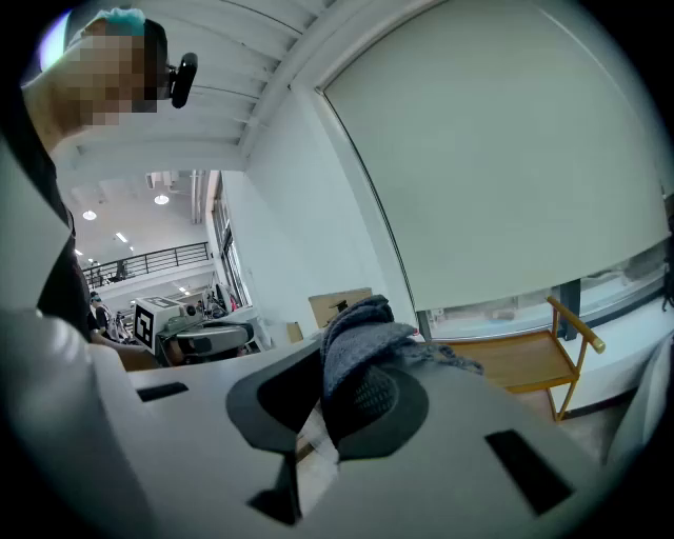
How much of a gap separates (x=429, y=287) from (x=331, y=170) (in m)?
0.894

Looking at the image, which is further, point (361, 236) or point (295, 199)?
point (295, 199)

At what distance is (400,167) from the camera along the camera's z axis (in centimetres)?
78.2

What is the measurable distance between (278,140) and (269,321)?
87.69 inches

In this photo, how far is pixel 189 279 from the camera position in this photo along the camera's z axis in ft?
17.139

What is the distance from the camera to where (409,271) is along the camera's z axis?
0.884 metres

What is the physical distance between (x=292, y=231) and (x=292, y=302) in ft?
2.277

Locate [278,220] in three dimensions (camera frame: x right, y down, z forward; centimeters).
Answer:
(-50.5, -40.9, 139.0)

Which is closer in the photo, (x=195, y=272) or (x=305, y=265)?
(x=305, y=265)

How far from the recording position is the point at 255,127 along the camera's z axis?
1301 mm

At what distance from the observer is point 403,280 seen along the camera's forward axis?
916 mm

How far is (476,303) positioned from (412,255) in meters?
0.436

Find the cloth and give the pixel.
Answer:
(363,333)

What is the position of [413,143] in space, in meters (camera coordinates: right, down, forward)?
(0.440, -0.667, 0.693)

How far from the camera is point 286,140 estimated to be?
111.3 cm

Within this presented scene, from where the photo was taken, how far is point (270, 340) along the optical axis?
5.265 ft

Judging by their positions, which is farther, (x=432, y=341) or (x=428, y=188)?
(x=432, y=341)

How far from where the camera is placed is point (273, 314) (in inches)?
76.44
